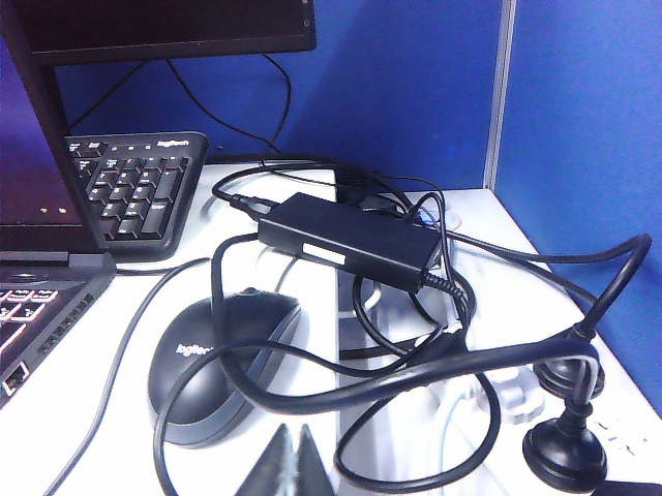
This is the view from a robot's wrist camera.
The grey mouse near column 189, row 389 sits 20.9 cm from the camera.
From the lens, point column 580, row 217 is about 38.5 cm away.
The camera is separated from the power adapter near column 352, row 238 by 34.1 cm.
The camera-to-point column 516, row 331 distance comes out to 37.4 cm.
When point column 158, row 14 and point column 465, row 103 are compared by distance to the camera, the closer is point column 158, row 14.
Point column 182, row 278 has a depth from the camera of 33.8 cm.
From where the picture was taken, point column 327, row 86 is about 54.9 cm away.
